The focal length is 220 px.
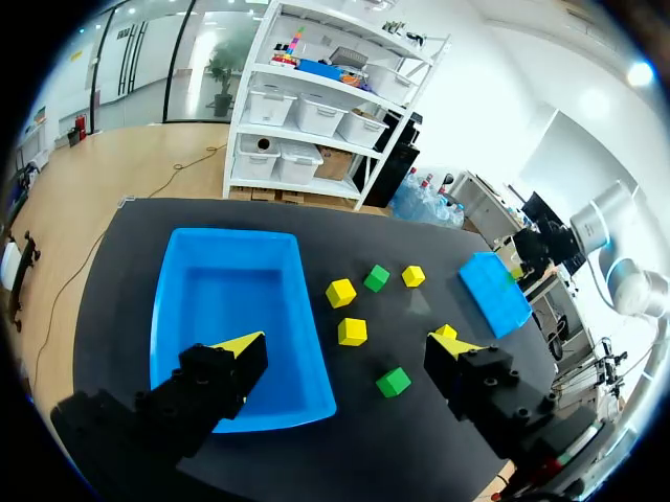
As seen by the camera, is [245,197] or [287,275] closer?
[287,275]

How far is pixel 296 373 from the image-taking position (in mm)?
237

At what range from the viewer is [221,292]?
0.263m

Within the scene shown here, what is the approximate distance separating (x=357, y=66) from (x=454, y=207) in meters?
1.562

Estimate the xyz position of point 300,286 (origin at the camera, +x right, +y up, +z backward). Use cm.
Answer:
(-5.1, -3.5, -24.8)

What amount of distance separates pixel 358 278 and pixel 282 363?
0.200 meters

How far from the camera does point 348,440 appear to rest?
0.649 feet

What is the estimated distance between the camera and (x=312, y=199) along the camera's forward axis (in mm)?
1749

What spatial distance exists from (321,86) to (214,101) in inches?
58.76

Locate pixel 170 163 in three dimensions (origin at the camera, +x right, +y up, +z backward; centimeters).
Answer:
(-149.9, 79.0, -131.8)

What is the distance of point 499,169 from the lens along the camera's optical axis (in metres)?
2.659

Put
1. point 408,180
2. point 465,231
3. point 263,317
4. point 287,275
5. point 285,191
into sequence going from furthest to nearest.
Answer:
point 408,180 → point 285,191 → point 465,231 → point 287,275 → point 263,317

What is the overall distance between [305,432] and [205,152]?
7.310 ft

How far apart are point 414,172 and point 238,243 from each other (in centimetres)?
229.0

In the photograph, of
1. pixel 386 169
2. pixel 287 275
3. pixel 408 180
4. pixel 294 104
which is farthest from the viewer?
pixel 408 180

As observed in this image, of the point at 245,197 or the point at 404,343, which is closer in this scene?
the point at 404,343

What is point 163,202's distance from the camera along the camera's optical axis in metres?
0.308

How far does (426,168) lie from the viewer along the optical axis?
2417 mm

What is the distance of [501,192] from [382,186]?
2.377 meters

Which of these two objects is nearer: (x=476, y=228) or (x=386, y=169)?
(x=386, y=169)

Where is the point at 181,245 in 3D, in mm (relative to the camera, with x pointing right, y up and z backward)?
(-210, 14, -227)

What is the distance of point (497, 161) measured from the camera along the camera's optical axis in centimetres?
252.2

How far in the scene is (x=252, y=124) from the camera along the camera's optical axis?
3.571 ft
